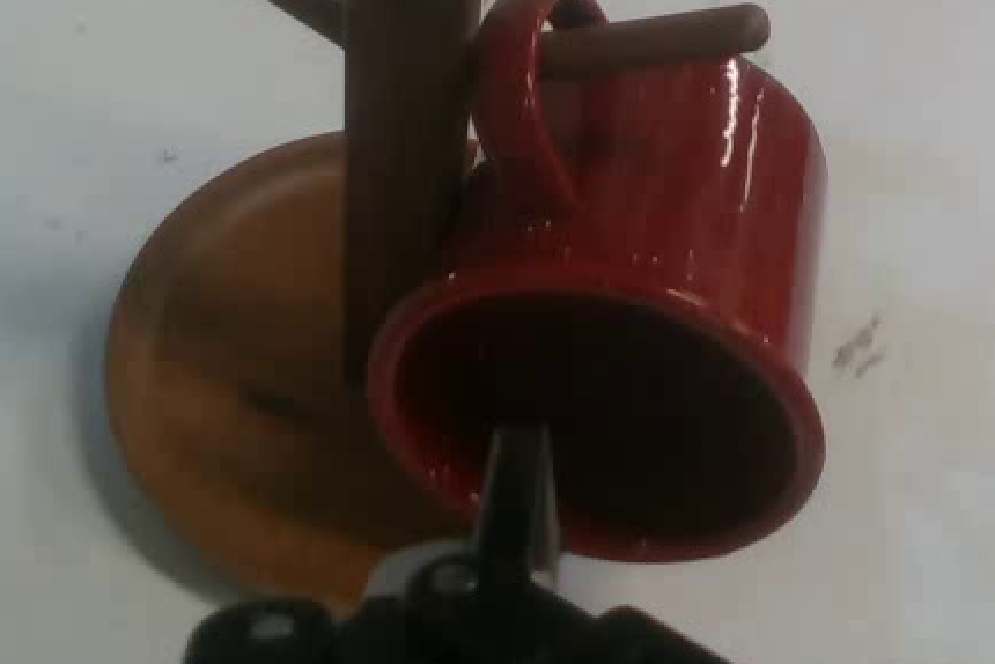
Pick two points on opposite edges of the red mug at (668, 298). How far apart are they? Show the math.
Real size ~ 8.2 cm
Opposite edges: (453, 225), (806, 346)
Size in the image = sqrt((806 - 453)**2 + (346 - 225)**2) = 373 px
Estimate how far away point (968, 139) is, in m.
0.492
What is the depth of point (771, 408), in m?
0.304
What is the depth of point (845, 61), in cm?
50.6
